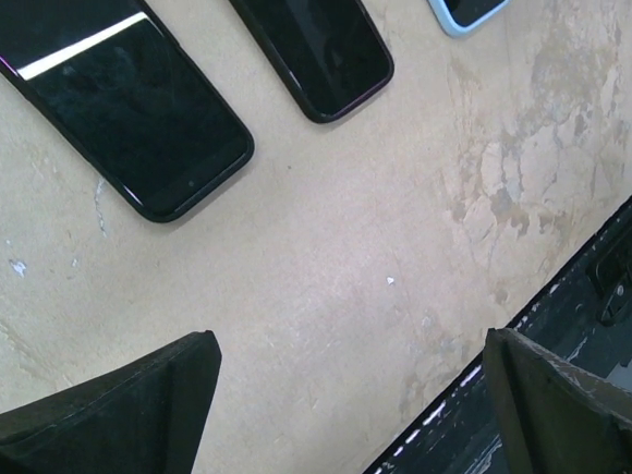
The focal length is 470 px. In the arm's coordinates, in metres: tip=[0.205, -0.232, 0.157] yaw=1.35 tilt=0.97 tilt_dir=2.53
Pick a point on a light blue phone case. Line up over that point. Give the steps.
Light blue phone case: at (456, 29)
Spot straight below the gripper: (240, 310)
Offset right in the image ≈ 0.151 m
Offset up in the image ≈ 0.205 m
Image right, in the arm's axes = (cos(yaw), sin(yaw)) = (cos(1.35), sin(1.35)) = (0.219, 0.976)
Image up, in the arm's axes = (-sin(yaw), cos(yaw)) = (-0.976, 0.219)
Move = offset right × image right + offset up × image up = 0.151 × (0.219, 0.976) + 0.205 × (-0.976, 0.219) = (-0.167, 0.192) m
Goal = tip + move = (0.205, -0.232) + (-0.167, 0.192) = (0.038, -0.040) m
Length of the move = √((-0.167)² + 0.192²) = 0.254 m
Lined up before moving (within 0.02 m)? 0.254 ≥ 0.02, so no
